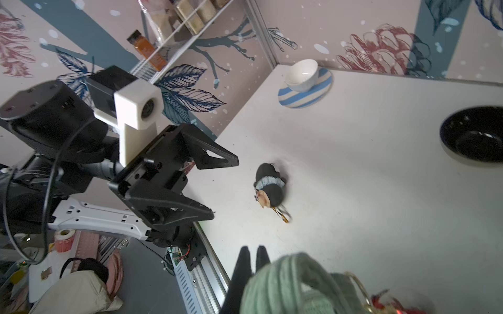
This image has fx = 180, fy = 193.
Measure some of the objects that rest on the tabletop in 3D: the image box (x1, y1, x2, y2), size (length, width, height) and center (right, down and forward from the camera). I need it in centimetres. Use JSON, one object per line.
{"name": "small black doll", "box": [254, 163, 288, 223], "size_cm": [12.6, 6.9, 6.7], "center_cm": [5.5, 8.9, 48.7]}

